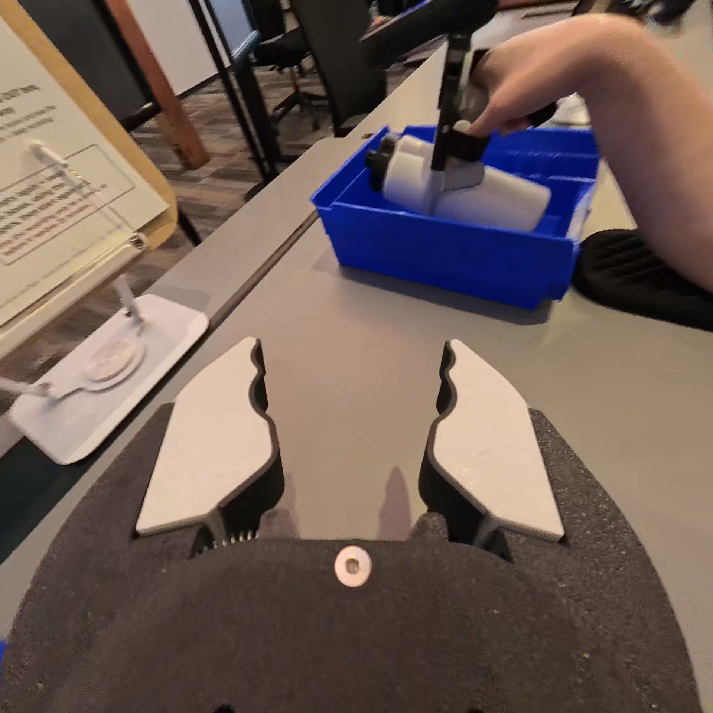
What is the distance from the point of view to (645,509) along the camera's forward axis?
0.733 feet

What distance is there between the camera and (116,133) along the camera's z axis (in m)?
0.28

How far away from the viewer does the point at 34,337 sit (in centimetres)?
24.9

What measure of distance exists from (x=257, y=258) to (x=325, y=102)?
3.40 metres

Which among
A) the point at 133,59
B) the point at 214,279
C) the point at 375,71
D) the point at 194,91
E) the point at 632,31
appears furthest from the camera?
the point at 194,91

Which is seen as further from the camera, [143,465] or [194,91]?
[194,91]

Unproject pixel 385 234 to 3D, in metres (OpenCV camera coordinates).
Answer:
(0.033, -0.141, 0.347)

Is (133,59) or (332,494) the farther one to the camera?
(133,59)

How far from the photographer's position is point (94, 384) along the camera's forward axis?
37.1cm

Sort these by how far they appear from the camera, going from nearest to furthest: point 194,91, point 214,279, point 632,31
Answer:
point 632,31
point 214,279
point 194,91

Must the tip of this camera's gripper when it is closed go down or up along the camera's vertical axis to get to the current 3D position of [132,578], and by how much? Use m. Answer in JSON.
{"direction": "down", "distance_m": 0.045}

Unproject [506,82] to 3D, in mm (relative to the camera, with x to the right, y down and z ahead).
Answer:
(131, -238, 260)

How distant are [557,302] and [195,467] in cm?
39.2

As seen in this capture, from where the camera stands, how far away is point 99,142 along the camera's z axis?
0.27 metres

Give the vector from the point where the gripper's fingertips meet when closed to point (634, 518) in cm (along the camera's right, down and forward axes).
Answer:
(20.7, 12.7, 7.7)

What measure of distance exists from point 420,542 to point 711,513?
304 millimetres

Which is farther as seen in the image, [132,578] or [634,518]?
[634,518]

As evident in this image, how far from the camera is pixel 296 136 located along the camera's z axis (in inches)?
103.82

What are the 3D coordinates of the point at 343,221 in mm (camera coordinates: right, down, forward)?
(-16, -163, 360)

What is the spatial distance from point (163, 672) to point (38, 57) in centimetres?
41.7

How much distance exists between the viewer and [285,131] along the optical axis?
2.73 meters

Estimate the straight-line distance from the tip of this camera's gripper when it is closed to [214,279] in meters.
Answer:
0.41

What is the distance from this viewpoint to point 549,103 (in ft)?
0.86

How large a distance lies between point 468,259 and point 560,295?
0.322ft

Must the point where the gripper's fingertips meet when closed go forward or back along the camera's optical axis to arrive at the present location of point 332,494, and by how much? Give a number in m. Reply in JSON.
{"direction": "forward", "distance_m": 0.119}

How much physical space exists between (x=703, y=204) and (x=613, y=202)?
8.08 inches

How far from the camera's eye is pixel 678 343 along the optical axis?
292 mm
